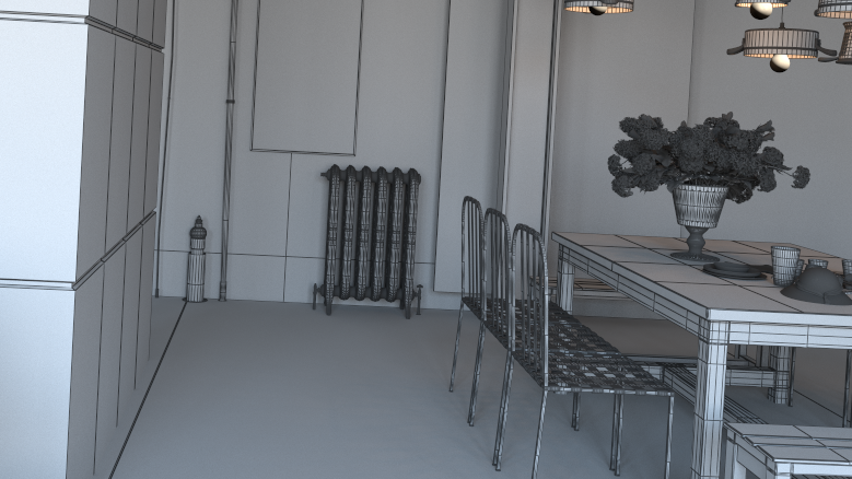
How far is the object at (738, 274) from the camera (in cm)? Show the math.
Edge pixels: (702, 270), (766, 277)
Physical size ≈ 25.5 cm
Size in pixels = √((766 - 702)² + (277 - 270)²) = 64 px
Focal length ≈ 970 px
Distance from the camera = focal length × physical size / size in pixels = 970 × 25.5 / 64 = 386.5 cm
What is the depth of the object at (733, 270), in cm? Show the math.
Edge pixels: (702, 266), (762, 271)
Physical size ≈ 23.6 cm
Size in pixels = √((762 - 702)² + (271 - 266)²) = 60 px
Distance from the camera = focal length × physical size / size in pixels = 970 × 23.6 / 60 = 381.5 cm
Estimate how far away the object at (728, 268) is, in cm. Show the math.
Edge pixels: (711, 265), (750, 269)
Physical size ≈ 15.8 cm
Size in pixels = √((750 - 711)² + (269 - 265)²) = 39 px
Distance from the camera = focal length × physical size / size in pixels = 970 × 15.8 / 39 = 393.0 cm
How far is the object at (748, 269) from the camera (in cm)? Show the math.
Edge pixels: (718, 265), (771, 272)
Physical size ≈ 22.3 cm
Size in pixels = √((771 - 718)² + (272 - 265)²) = 53 px
Distance from the camera = focal length × physical size / size in pixels = 970 × 22.3 / 53 = 408.1 cm
